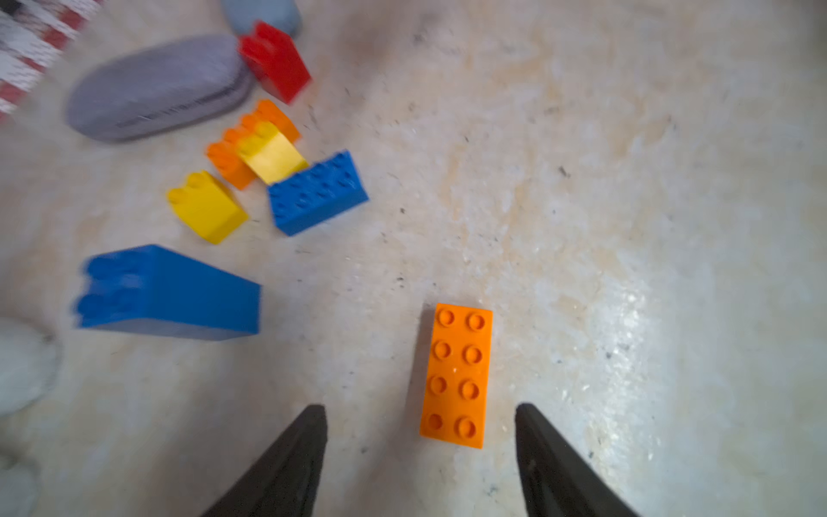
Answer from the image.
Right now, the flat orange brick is 58 mm from the gripper tips.
